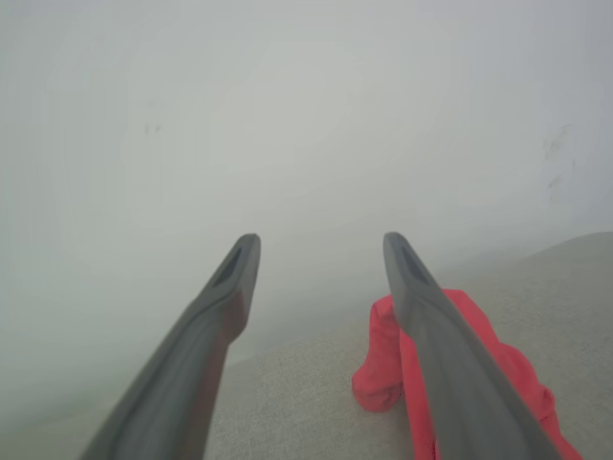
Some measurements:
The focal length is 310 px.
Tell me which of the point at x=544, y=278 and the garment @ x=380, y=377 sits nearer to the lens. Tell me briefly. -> Of the point at x=544, y=278 and the garment @ x=380, y=377, the shallower in depth is the garment @ x=380, y=377.
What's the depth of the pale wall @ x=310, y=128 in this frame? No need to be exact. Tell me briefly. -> The camera sees the pale wall @ x=310, y=128 at a depth of 43 centimetres.
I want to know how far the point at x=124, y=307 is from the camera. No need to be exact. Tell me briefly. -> Measured from the camera, the point at x=124, y=307 is 48 centimetres away.
